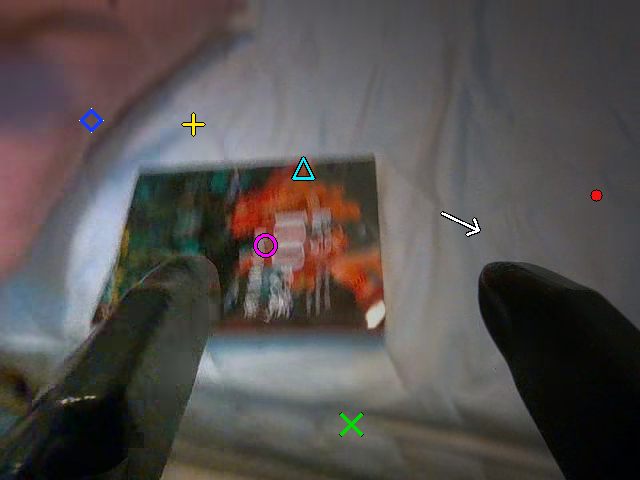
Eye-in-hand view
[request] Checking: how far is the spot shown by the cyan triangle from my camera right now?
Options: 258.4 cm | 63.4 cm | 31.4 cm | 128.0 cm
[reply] 31.4 cm
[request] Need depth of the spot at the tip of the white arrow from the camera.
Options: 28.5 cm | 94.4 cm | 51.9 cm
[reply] 28.5 cm
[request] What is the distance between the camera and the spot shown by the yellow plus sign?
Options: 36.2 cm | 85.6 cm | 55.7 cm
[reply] 36.2 cm
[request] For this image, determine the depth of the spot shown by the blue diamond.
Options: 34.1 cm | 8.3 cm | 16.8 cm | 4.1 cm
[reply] 34.1 cm
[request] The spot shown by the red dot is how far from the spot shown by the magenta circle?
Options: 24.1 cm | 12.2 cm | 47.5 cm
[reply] 24.1 cm
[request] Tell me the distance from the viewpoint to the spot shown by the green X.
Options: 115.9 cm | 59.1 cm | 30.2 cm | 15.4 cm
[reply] 30.2 cm
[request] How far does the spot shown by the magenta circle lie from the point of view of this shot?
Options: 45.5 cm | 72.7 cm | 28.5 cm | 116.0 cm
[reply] 28.5 cm
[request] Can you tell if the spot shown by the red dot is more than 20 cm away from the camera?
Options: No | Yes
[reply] Yes
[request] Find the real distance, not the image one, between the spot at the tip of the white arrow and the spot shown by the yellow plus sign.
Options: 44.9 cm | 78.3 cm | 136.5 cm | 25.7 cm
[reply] 25.7 cm
